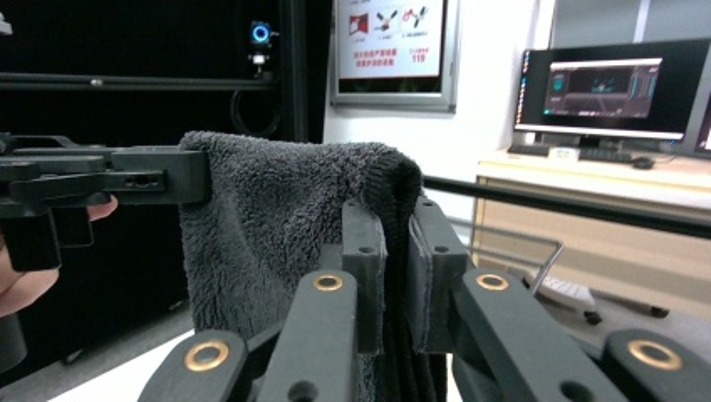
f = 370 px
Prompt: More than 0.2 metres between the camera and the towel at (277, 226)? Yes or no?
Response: no

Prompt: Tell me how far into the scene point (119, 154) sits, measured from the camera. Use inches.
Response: 6.3 inches

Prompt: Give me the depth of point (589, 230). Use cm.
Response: 126.5 centimetres

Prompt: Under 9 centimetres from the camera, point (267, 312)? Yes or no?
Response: no

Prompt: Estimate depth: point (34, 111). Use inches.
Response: 39.4 inches

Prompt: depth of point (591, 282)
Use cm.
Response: 129.6 centimetres

